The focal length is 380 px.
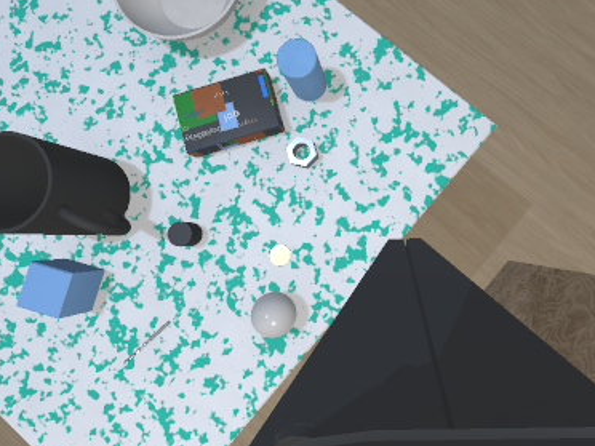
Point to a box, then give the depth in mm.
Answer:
(229, 114), 371 mm

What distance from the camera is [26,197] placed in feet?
1.312

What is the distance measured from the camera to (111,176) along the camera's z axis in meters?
0.391

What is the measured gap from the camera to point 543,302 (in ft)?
1.939

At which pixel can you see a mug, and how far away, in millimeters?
(19, 183), 393 millimeters

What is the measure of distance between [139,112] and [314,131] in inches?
7.04

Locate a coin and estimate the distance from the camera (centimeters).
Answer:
[280, 254], 37.3 centimeters

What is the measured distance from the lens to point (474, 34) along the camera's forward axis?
0.942 m

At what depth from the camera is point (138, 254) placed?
0.408m

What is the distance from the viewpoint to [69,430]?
0.416 metres

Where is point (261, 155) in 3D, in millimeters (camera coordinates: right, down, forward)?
(-31, -67, 384)

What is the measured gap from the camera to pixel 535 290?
25.62 inches

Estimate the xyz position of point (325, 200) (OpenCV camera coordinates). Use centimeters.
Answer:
(3.0, -2.2, 36.7)

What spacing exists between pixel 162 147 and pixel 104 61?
11.1 cm

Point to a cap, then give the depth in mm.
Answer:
(184, 234), 375 mm

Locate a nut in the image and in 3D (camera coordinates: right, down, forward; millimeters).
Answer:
[296, 146], at (3, -74, 366)

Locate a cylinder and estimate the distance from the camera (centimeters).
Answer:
(301, 69), 31.9 centimeters

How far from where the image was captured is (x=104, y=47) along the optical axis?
42.8cm
